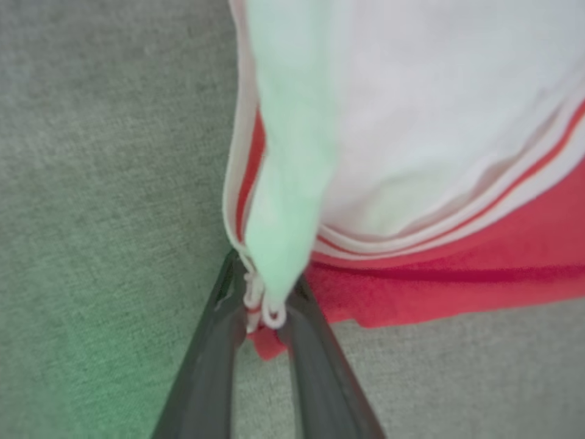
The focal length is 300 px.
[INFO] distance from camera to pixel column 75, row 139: 70 mm.
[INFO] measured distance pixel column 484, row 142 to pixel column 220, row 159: 82 mm.
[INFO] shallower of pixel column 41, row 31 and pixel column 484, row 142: Pixel column 41, row 31.
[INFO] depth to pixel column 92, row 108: 70 mm.
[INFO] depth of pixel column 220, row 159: 78 mm.
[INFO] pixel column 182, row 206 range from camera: 79 mm.
